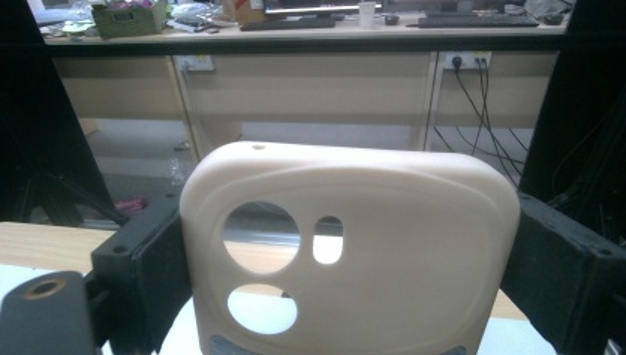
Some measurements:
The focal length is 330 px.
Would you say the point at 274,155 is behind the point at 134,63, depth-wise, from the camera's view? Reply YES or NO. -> NO.
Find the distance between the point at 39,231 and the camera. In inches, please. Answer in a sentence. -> Its depth is about 20.1 in.
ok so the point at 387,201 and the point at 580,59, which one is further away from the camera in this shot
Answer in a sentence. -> That would be the point at 580,59.
